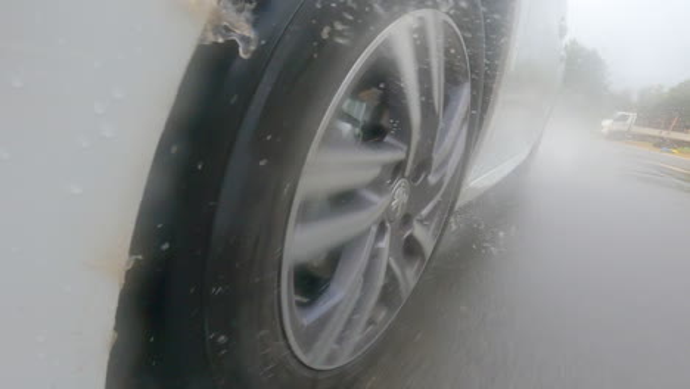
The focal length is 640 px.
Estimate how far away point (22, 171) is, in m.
0.450
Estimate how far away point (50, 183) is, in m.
0.461
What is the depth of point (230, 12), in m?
0.511
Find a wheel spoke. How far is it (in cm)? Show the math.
Position in the image: (409, 81)
Edge pixels: (403, 22), (410, 171)
Apparent size = √((410 - 403)² + (171 - 22)²) = 149 px
True size ≈ 17.1 cm
Depth = focal length · true size / apparent size = 640 · 17.1 / 149 = 73.4 cm
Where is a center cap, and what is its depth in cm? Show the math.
Position in the image: (398, 201)
Edge pixels: (392, 221), (406, 180)
Apparent size = √((406 - 392)² + (221 - 180)²) = 43 px
True size ≈ 5.8 cm
Depth = focal length · true size / apparent size = 640 · 5.8 / 43 = 86.3 cm
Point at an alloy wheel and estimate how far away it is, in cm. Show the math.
Position in the image: (375, 189)
Edge pixels: (313, 366), (437, 12)
Apparent size = √((437 - 313)² + (366 - 12)²) = 375 px
True size ≈ 46.3 cm
Depth = focal length · true size / apparent size = 640 · 46.3 / 375 = 79.0 cm
